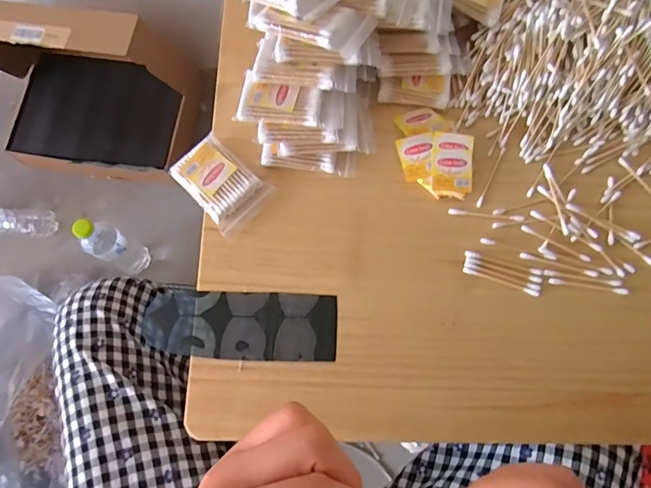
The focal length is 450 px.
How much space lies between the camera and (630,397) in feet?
1.302

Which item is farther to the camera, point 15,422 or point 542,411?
point 15,422

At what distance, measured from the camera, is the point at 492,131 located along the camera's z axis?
18.23 inches

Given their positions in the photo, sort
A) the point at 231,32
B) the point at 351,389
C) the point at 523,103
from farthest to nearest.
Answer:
the point at 231,32 → the point at 523,103 → the point at 351,389

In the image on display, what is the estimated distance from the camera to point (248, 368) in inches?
15.68

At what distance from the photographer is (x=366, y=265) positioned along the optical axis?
0.424m

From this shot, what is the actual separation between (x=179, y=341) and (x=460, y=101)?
36.9cm

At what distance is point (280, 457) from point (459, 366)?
250mm

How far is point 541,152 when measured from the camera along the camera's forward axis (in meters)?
0.455

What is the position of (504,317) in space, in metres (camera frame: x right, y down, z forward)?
(0.166, 0.068, 0.413)

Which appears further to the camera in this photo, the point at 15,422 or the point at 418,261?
the point at 15,422

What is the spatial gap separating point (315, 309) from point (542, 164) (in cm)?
27.1

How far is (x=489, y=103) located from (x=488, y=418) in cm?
30.9

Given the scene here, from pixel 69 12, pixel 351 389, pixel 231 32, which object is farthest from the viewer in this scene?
pixel 69 12

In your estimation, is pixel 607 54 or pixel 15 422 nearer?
pixel 607 54

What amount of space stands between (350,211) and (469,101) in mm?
176

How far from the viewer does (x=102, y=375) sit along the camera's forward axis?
1.383 feet

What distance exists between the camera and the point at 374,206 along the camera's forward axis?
436mm

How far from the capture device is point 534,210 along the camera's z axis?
438mm

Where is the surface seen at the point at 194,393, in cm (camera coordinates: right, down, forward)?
(-11.4, 13.1, 39.2)

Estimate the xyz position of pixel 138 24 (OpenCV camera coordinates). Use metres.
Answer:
(-0.308, -0.360, 0.734)

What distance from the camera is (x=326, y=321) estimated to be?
0.410 m

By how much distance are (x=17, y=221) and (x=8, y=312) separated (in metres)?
0.284
